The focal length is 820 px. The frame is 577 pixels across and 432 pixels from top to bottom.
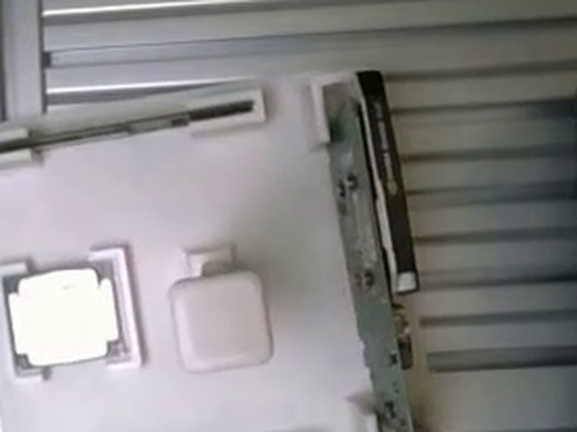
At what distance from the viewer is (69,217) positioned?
0.39m

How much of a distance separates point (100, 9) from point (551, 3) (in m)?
0.22

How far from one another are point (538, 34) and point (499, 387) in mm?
173

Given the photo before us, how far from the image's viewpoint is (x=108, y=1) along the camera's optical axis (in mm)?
402

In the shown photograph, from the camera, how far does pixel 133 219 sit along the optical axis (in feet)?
1.28

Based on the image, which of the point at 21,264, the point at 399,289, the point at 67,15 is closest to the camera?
the point at 399,289

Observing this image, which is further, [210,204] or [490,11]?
[490,11]

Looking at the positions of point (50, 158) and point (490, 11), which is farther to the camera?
point (490, 11)

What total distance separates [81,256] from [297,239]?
104 mm

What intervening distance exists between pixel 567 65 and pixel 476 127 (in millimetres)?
53

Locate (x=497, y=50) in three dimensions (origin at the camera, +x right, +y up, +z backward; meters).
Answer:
(0.100, 0.081, -0.418)

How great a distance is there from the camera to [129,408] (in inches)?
15.24

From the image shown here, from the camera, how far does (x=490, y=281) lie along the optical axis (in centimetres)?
41.5

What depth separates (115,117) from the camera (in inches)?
14.53

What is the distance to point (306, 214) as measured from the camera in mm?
395

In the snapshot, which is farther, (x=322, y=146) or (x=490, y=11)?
(x=490, y=11)

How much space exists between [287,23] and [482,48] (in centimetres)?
9.6

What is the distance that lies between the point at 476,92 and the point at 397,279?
0.13m

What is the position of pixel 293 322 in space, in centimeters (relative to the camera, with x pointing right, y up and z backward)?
(0.1, -5.1, -39.3)

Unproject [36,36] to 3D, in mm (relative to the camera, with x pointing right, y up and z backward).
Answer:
(-126, 91, -397)

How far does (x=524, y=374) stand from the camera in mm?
414

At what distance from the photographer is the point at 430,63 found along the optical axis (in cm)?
41.6

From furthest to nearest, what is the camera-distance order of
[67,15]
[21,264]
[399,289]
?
[67,15], [21,264], [399,289]
